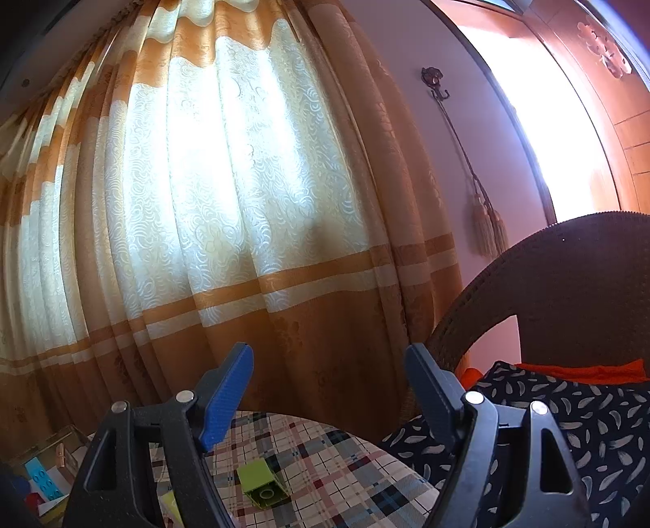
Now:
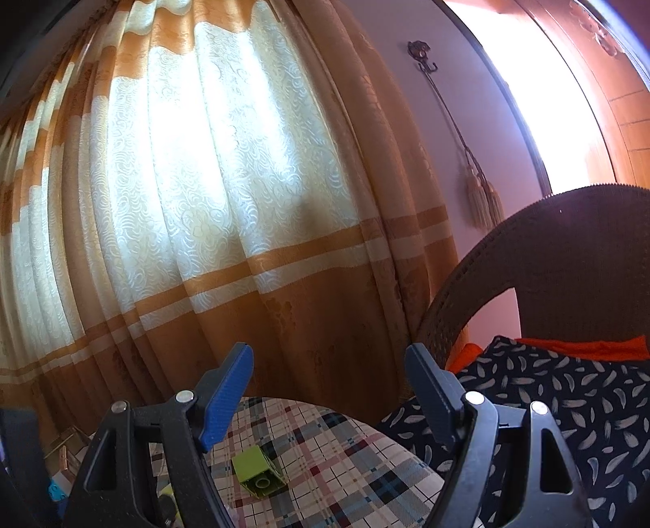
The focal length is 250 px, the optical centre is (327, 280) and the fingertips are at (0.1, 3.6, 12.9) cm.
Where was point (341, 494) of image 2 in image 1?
[343, 507]
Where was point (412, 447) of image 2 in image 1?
[412, 465]
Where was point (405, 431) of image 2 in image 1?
[405, 450]
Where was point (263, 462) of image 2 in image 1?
[267, 473]
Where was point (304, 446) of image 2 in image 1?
[307, 461]
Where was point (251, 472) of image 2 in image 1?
[255, 483]
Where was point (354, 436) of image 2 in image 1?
[357, 453]
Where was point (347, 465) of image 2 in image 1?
[350, 479]
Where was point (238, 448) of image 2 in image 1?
[241, 460]
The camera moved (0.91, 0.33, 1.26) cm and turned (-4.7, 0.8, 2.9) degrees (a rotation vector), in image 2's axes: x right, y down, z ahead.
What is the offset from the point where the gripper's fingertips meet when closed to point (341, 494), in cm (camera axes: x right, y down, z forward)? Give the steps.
Match in image 1: (343, 507)
Lens distortion: too large to triangulate
Estimated depth ≈ 13.8 cm
Right of the camera ≈ 1.0 cm
Down from the camera ≈ 16.4 cm
Offset = (right, down, depth) - fingertips = (1.0, 16.4, 13.8) - (0.1, 3.6, 12.9) = (0.9, 12.8, 0.9) cm
Between the fingers? no
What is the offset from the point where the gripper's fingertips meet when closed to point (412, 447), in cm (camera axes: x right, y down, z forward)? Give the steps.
Match in image 1: (412, 465)
Lens distortion: too large to triangulate
Estimated depth ≈ 22.5 cm
Right of the camera ≈ 9.7 cm
Down from the camera ≈ 19.0 cm
Offset = (right, down, depth) - fingertips = (9.7, 19.0, 22.5) - (0.1, 3.6, 12.9) = (9.6, 15.4, 9.6) cm
Between the fingers? no
